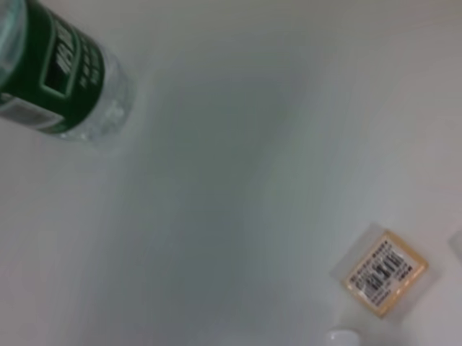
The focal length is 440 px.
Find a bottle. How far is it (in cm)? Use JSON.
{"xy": [58, 80], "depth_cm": 20.7}
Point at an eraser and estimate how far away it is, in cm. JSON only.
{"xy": [382, 272], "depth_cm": 19.0}
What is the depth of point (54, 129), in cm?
23.2
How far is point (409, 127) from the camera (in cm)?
20.6
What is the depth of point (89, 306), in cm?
24.8
